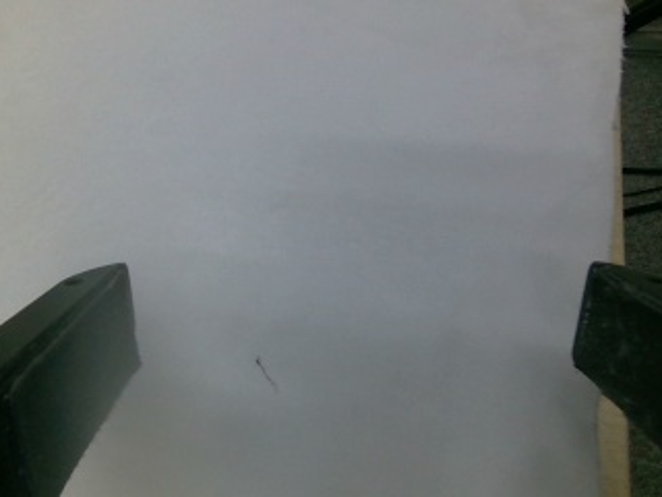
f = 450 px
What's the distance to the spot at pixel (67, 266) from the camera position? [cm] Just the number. 14.1
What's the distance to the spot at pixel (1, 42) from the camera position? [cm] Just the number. 21.3
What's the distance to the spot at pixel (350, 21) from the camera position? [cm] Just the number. 19.1
